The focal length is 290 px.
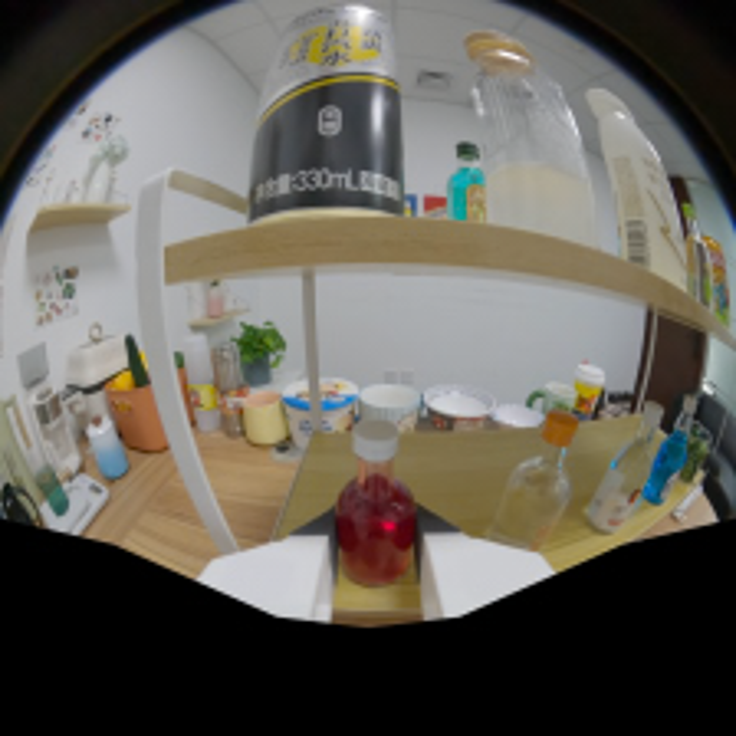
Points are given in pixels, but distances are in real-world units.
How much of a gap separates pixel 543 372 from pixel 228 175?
2559mm

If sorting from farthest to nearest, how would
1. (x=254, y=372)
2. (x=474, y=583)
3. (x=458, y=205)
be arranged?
(x=254, y=372), (x=458, y=205), (x=474, y=583)

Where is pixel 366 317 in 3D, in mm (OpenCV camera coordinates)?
(-12, -352, 1884)

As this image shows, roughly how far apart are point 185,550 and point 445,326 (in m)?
1.872

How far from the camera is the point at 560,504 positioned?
10.8 centimetres

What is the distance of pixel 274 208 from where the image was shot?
0.068m

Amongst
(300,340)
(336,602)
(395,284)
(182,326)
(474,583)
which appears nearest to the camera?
(474,583)

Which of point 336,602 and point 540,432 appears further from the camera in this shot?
point 540,432

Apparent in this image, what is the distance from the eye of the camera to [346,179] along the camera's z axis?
0.213ft

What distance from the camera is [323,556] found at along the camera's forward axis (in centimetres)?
8.0

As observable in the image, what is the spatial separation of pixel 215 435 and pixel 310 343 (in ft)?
1.467

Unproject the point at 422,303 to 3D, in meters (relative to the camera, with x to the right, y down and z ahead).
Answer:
(0.357, -0.438, 1.845)

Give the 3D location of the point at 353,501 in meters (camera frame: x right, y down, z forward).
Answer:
(-0.006, 0.051, 0.104)

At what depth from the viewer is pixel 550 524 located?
11.1cm

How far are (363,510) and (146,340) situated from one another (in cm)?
9.4

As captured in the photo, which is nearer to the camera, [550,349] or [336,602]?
[336,602]

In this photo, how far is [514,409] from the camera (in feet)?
1.921

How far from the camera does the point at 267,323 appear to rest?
50.86 inches

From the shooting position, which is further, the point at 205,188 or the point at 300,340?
the point at 300,340

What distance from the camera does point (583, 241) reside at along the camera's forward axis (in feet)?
0.239

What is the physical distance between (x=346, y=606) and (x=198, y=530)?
12.52 inches

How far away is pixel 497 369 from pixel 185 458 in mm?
2151

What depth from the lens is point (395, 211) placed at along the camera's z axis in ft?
0.257
